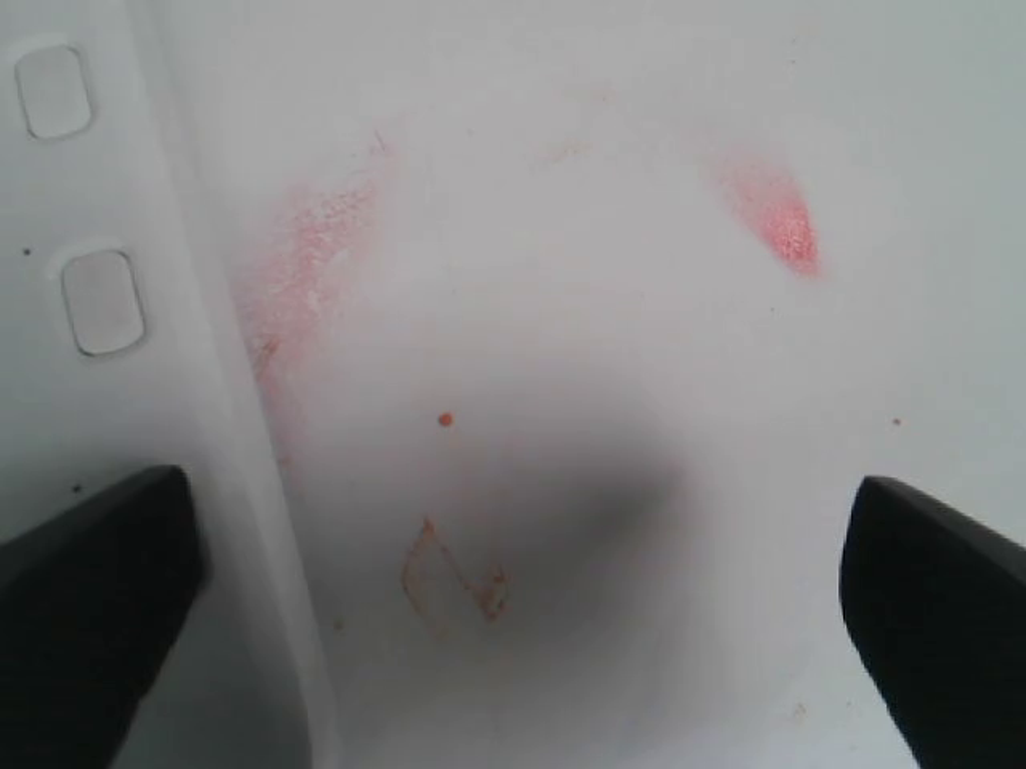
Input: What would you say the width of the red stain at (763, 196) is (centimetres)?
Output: 1.4 cm
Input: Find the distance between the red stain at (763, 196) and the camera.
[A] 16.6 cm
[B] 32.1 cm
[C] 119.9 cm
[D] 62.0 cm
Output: [A]
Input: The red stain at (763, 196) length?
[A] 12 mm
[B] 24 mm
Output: [B]
